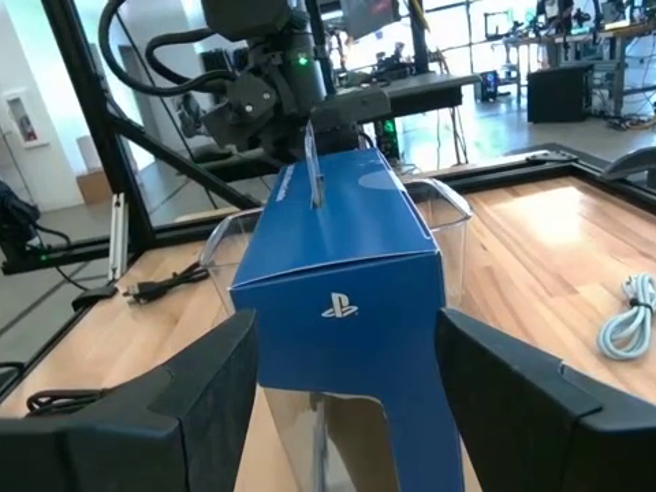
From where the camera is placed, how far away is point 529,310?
1.322ft

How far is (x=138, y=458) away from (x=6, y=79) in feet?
17.91

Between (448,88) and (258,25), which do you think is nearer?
(258,25)

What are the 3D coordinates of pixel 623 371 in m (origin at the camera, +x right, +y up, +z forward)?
(0.208, -0.088, 0.316)

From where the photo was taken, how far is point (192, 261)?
0.67 meters

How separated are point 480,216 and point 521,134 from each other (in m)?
4.23

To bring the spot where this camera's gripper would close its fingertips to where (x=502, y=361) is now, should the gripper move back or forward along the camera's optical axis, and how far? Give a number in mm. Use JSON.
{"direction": "back", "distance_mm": 31}

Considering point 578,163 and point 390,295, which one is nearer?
point 390,295

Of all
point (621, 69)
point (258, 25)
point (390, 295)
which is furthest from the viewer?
point (621, 69)

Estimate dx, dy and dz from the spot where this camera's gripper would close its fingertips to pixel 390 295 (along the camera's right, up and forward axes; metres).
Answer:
(0.012, 0.005, 0.023)

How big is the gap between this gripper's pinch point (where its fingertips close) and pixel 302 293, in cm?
2.7

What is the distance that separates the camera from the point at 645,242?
1.564 feet

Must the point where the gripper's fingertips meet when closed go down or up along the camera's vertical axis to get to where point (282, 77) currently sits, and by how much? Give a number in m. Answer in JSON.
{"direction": "up", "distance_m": 0.144}

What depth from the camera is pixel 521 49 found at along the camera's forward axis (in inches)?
177.97

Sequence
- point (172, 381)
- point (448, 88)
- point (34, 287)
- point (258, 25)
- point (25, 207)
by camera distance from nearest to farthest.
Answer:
point (172, 381) → point (258, 25) → point (25, 207) → point (448, 88) → point (34, 287)

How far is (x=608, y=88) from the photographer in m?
4.06

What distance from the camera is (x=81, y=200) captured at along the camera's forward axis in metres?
4.71

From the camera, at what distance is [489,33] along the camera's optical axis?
14.738 feet

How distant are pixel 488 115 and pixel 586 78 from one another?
124.2 cm

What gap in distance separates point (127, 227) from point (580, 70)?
4.59 metres

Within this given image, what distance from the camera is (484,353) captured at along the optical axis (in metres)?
0.08

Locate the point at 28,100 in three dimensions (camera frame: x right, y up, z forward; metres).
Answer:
(-2.997, 1.453, 4.304)

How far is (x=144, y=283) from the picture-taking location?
57.6 cm

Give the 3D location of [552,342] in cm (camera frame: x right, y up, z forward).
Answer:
(17.9, -7.7, 35.8)

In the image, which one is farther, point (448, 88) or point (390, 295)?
point (448, 88)

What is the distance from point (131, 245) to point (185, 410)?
0.75 m

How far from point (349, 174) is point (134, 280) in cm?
51.8
